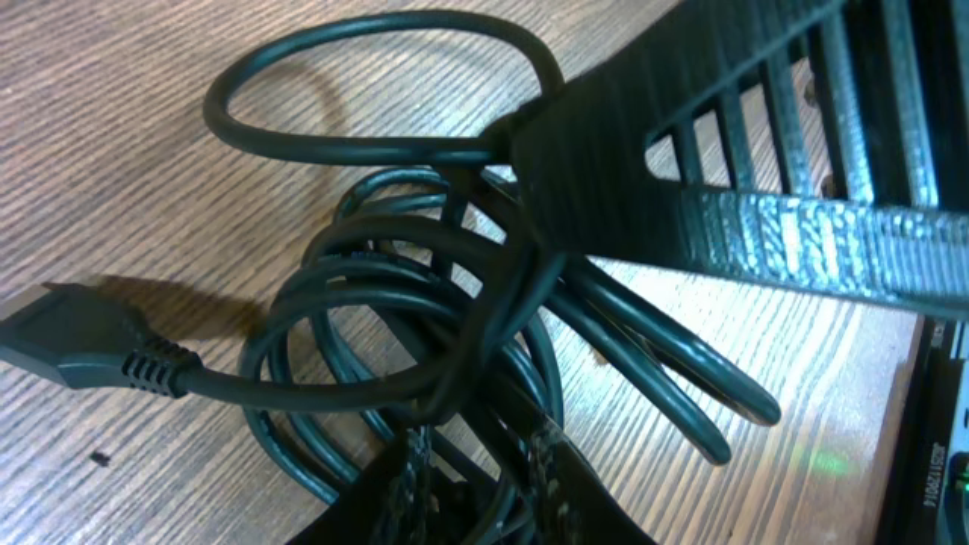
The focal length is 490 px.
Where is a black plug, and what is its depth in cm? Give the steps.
Position in the image: (79, 338)
Endpoints: (80, 388), (114, 299)
Apparent size = √((114 - 80)² + (388 - 299)²) = 95 px
Real size ≈ 2.1 cm
Distance = focal length · real size / apparent size = 490 · 2.1 / 95 = 10.8 cm
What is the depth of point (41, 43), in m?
0.13
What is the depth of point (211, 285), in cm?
13.9
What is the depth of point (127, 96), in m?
0.14
